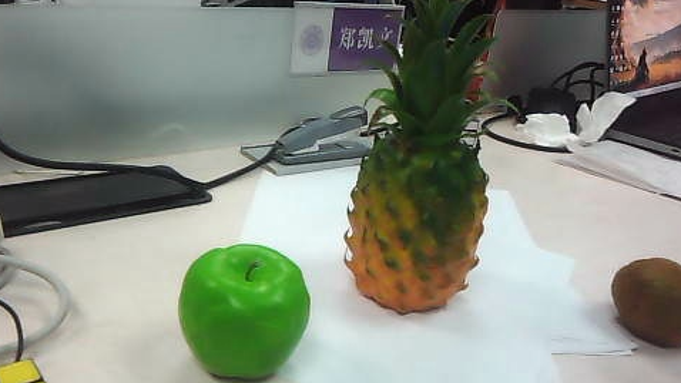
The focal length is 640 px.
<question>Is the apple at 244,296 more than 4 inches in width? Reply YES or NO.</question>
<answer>NO.</answer>
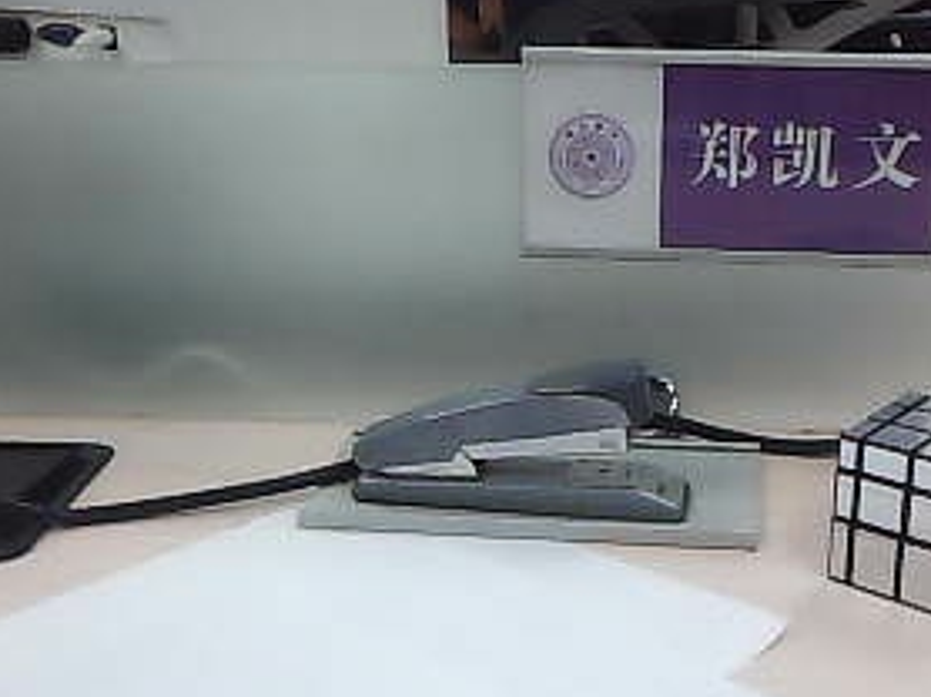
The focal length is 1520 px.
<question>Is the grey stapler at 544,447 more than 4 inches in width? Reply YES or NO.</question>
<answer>NO.</answer>
